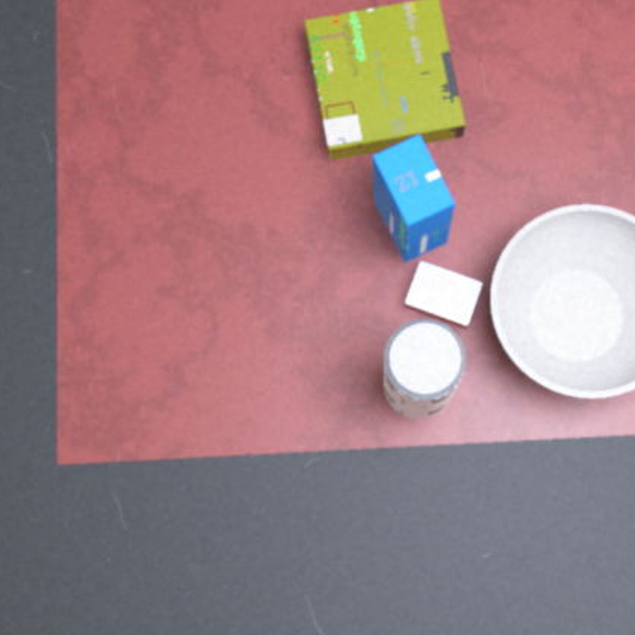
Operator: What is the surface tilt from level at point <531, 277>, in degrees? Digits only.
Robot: 49
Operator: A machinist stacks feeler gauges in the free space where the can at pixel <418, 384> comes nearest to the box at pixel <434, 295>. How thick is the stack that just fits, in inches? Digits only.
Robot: 1.0
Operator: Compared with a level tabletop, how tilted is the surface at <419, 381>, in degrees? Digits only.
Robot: 0
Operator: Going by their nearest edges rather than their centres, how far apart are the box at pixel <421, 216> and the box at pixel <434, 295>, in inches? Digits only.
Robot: 0.3
